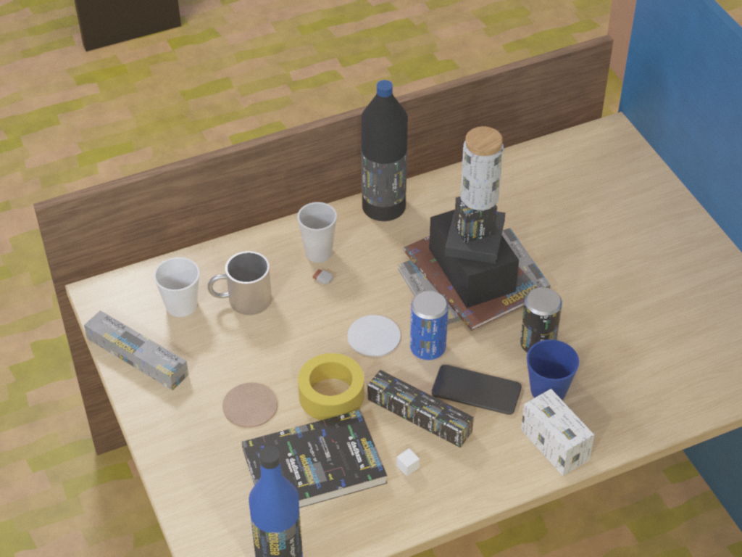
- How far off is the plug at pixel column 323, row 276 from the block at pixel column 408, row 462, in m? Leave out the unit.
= 0.46
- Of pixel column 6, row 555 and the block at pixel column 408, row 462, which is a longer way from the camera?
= pixel column 6, row 555
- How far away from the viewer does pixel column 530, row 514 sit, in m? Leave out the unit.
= 3.13
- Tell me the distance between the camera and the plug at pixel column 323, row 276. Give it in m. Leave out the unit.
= 2.69
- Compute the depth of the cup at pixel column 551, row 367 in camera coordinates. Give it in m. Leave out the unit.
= 2.52
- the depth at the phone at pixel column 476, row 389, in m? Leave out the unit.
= 2.51
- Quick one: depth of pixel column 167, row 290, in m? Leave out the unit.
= 2.57
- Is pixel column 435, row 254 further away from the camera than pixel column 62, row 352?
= no
